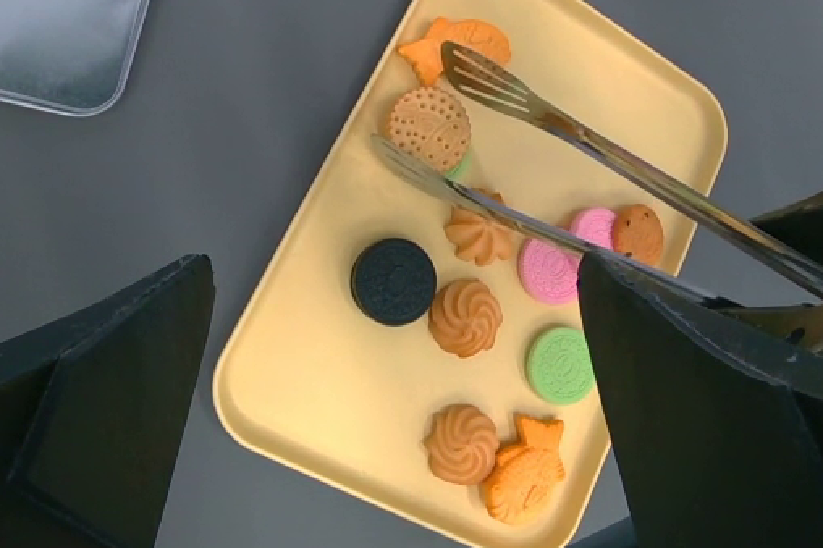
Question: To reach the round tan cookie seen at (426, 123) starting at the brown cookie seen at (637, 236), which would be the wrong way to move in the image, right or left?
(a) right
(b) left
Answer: a

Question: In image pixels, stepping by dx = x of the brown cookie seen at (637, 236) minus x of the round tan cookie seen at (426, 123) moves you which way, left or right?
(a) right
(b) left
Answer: a

